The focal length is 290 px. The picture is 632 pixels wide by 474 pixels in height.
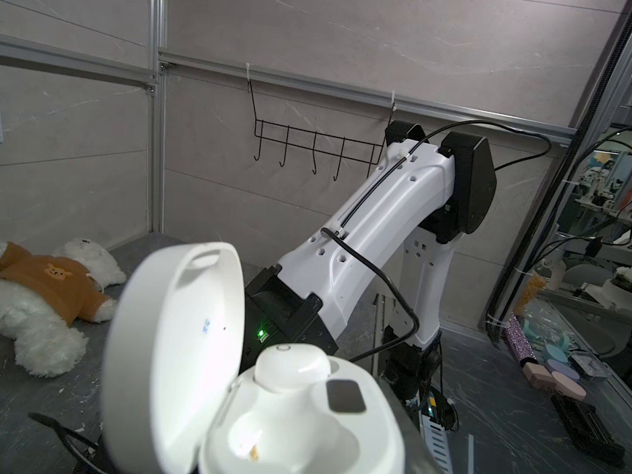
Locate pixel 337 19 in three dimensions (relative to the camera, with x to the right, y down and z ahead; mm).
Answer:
(49, -462, 662)

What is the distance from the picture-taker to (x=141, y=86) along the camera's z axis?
0.771 metres

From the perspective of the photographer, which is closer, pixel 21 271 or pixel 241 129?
pixel 21 271

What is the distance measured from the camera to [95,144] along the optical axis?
0.688 metres

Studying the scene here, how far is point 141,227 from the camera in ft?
2.938

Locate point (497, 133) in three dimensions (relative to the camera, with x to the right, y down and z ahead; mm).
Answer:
(402, -215, 661)

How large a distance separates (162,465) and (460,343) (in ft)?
2.614

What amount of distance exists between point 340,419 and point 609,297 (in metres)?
1.419

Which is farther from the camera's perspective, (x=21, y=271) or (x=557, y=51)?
(x=557, y=51)

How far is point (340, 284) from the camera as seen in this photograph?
0.730 ft

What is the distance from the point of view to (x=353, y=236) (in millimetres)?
237

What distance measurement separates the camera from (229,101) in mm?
779

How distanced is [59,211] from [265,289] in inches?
27.04

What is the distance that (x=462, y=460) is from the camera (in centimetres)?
46.6

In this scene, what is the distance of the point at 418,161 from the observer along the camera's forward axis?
0.264m

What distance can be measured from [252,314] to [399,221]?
143 millimetres

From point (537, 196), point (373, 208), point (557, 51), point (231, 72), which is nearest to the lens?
point (373, 208)

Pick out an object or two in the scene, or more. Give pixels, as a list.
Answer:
- charging case [296, 437]
